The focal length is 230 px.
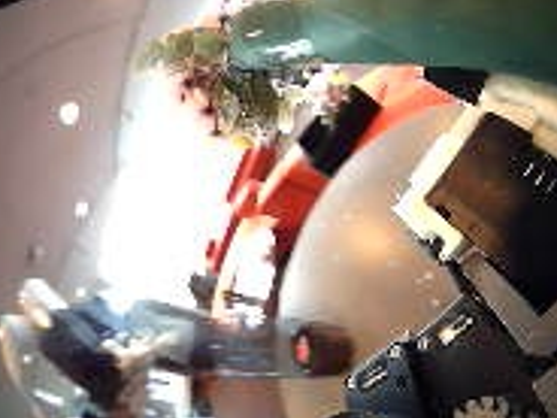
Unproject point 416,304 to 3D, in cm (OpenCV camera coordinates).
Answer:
(22.2, 16.5, 32.2)

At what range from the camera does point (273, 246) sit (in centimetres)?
200.7

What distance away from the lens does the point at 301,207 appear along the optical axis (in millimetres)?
1973

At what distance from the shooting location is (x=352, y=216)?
0.567 metres

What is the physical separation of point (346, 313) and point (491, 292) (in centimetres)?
31.4

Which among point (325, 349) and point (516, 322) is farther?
point (325, 349)

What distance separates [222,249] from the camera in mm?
4673

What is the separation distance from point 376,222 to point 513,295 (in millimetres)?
316

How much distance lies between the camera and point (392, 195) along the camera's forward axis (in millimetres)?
459

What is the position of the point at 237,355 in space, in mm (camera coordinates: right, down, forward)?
(-76, 239, 344)

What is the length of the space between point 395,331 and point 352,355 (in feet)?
0.397

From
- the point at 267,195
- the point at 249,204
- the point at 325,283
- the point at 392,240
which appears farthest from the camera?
the point at 249,204

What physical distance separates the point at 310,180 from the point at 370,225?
124.1 cm

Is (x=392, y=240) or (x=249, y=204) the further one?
(x=249, y=204)

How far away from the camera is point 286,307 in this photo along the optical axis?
0.725m

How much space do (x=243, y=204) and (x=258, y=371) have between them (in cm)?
259.2

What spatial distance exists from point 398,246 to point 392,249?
1.5 centimetres

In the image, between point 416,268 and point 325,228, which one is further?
point 325,228

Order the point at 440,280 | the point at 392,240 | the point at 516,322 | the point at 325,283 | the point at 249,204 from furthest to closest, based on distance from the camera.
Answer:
the point at 249,204, the point at 325,283, the point at 392,240, the point at 440,280, the point at 516,322

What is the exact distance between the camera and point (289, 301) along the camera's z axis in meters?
0.723

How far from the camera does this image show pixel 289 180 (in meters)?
1.751

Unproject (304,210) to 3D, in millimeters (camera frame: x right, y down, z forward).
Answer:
(220, 14, 1998)

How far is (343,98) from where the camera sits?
38.24 inches
